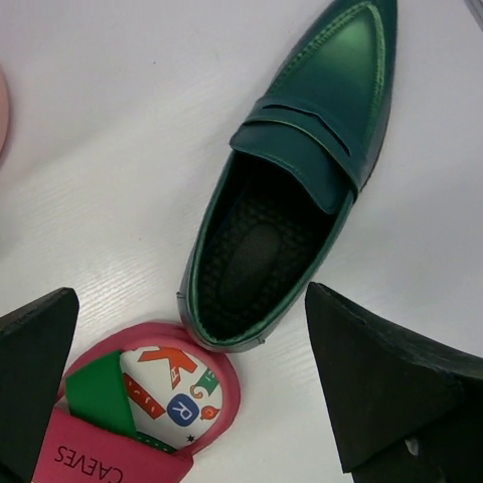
end effector lateral offset to the green loafer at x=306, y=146 (mm) ... right 67
end effector approach distance the green loafer (mm) ... 117
the flip-flop at x=149, y=397 forward separation from the jaw tips along the gripper's pointing direction (mm) ... 19
